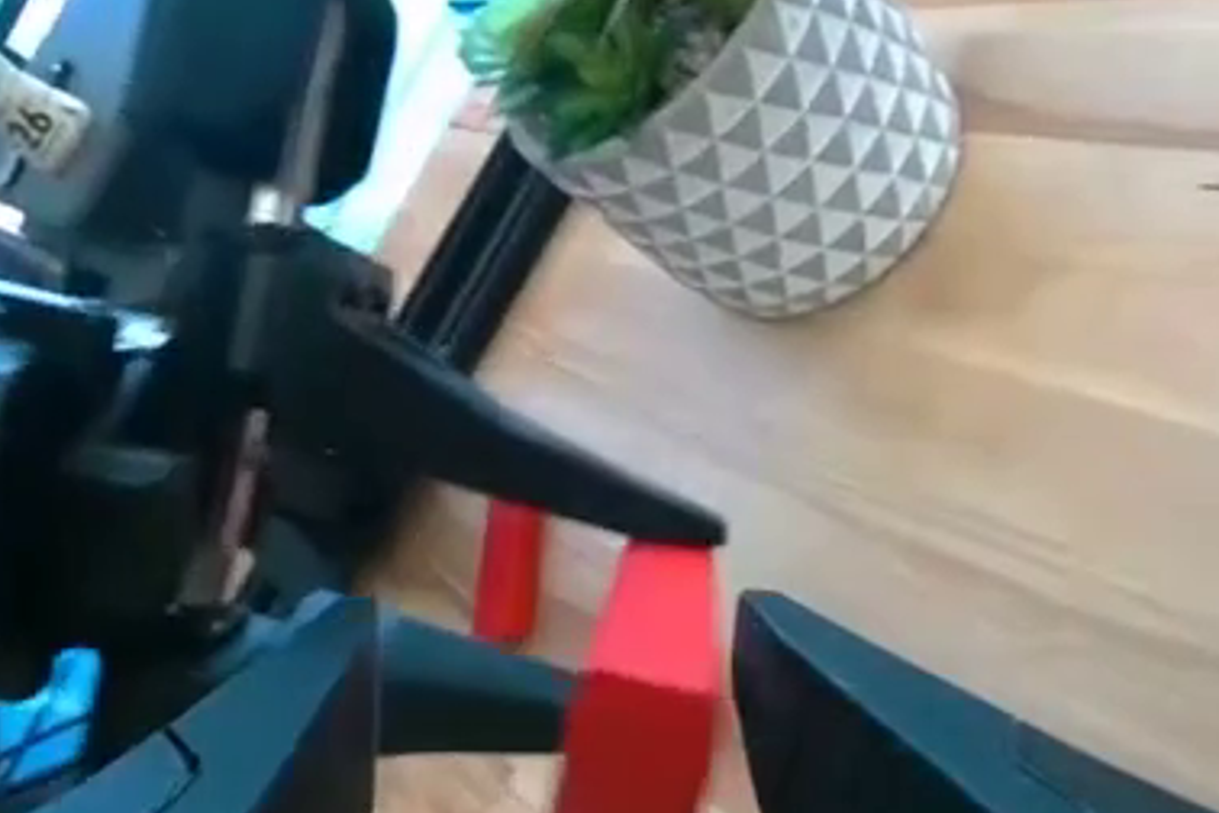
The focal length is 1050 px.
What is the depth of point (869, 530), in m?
0.371
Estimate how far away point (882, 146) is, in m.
0.370
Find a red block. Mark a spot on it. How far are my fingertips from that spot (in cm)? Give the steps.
Where the fingertips would meet: pixel (565, 636), depth ≈ 10.9 cm
Red block: pixel (646, 711), depth ≈ 10.0 cm
Ahead = object depth - fingertip depth = 10.0 - 10.9 = -0.9 cm
Right of the fingertips ≈ 0.7 cm
Down from the fingertips ≈ 0.6 cm
Total distance = sqrt(ahead^2 + right^2 + down^2) = sqrt((-0.9)^2 + 0.7^2 + 0.6^2) = 1.3 cm
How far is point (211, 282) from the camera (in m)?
0.168
